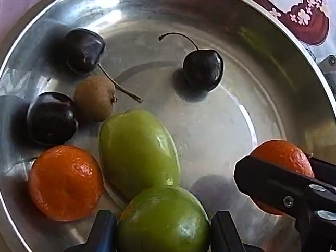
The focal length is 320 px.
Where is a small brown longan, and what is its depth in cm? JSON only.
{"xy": [94, 97], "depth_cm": 16.9}
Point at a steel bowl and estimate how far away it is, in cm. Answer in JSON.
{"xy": [292, 51], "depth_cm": 22.2}
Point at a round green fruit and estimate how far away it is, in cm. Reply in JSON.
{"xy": [163, 235], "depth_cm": 10.5}
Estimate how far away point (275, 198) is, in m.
0.130
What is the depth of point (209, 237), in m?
0.115
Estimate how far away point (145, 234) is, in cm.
10.6
